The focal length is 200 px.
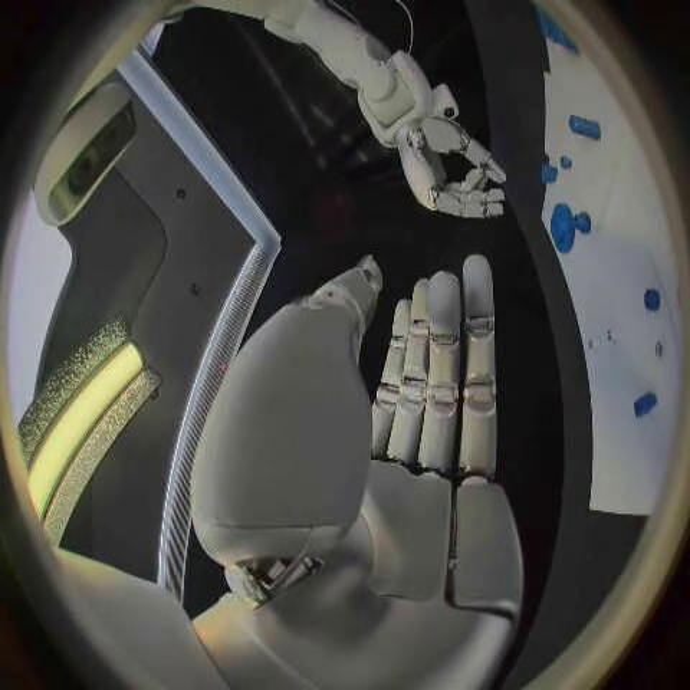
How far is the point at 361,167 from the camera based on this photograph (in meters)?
1.154

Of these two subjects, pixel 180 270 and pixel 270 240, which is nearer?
pixel 180 270

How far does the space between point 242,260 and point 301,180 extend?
704mm

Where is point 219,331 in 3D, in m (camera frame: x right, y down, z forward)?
(-0.866, -0.087, 1.154)

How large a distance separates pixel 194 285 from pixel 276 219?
0.846 metres

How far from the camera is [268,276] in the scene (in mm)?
1485

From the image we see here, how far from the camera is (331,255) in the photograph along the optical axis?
3.781 feet

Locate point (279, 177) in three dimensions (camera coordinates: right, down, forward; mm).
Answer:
(-536, -1079, 1271)

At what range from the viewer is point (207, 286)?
3.546 ft

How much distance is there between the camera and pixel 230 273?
47.97 inches

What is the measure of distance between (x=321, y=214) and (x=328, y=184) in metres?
0.212

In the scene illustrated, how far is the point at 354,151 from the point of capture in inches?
42.40

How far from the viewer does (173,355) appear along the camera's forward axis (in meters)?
0.898

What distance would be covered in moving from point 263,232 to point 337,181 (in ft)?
2.196

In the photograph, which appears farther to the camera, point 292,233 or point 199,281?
point 292,233

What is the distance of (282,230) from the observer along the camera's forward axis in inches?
61.89

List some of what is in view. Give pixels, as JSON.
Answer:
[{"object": "gear", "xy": [564, 226]}]
